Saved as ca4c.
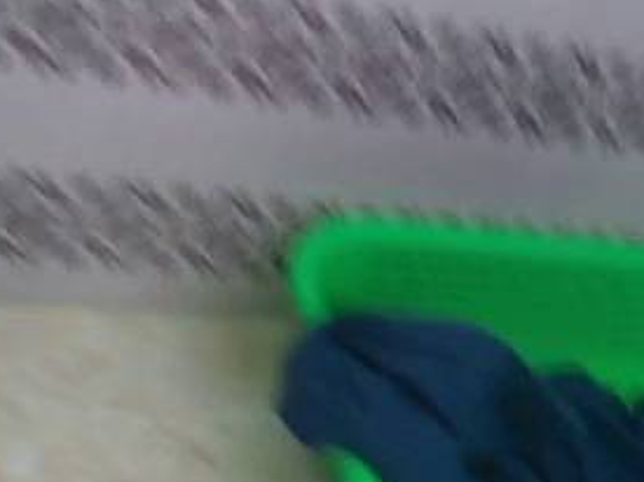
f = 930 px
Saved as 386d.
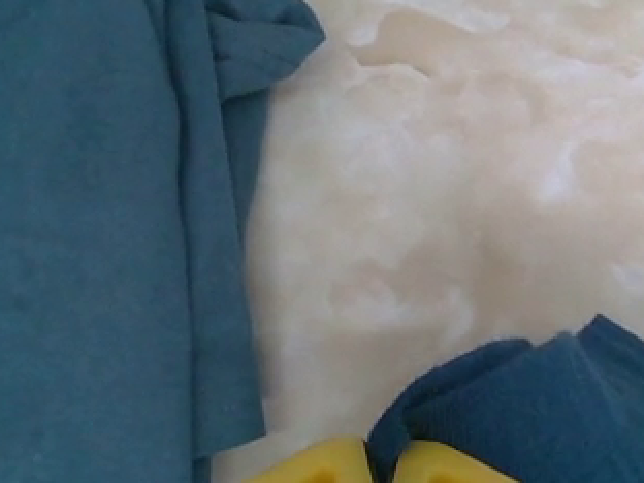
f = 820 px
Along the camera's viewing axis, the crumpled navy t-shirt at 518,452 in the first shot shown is 20.9in out.
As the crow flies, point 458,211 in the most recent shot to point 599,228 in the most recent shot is 1.9in.
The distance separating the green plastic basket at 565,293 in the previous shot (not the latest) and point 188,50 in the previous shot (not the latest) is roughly 12.6in.
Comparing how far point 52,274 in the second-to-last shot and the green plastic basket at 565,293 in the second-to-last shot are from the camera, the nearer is point 52,274 in the second-to-last shot.
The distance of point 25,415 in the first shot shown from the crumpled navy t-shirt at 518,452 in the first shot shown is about 11.0in.
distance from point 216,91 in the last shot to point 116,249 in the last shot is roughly 2.4in
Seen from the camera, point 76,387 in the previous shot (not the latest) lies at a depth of 21.2in.
